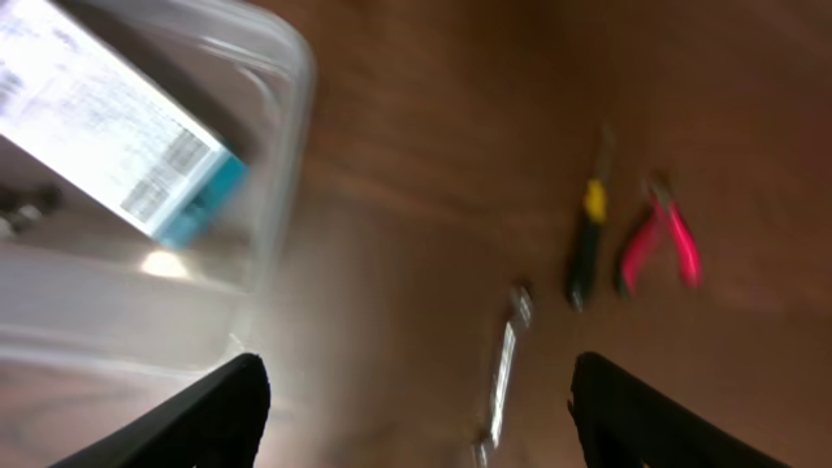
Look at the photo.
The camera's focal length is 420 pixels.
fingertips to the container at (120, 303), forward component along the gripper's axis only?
6.9in

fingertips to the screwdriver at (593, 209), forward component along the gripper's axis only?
9.7in

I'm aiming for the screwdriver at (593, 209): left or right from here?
Right

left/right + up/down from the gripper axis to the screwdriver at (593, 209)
5.7in to the right / 2.1in down

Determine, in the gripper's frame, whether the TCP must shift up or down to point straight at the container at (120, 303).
Down

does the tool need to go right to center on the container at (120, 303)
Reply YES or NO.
NO

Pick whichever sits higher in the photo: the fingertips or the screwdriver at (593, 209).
The screwdriver at (593, 209)

